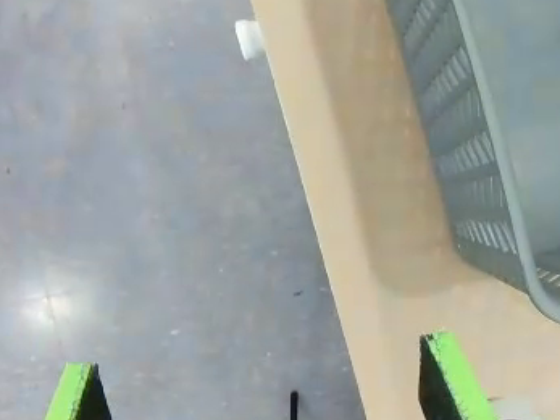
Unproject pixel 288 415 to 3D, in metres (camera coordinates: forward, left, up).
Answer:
(1.194, -0.018, -0.439)

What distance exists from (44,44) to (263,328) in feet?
2.639

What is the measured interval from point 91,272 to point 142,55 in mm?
484

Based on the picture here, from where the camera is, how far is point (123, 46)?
1.220 m

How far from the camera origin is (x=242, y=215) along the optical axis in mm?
1205

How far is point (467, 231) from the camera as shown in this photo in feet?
0.922

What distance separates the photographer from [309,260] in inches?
47.17

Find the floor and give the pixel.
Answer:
(79, 118)

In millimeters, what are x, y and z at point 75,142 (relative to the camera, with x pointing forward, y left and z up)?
(1221, 449, 145)

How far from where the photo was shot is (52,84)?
1.225 metres

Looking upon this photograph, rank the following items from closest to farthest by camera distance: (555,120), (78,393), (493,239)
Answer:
1. (78,393)
2. (493,239)
3. (555,120)

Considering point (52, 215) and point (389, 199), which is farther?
point (52, 215)

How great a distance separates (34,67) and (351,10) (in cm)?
110.4

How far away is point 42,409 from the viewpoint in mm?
1213

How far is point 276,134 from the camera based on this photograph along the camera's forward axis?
1.205 metres

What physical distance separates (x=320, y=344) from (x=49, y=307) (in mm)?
599

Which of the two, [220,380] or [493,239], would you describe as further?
[220,380]

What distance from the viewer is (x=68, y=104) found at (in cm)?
122.3
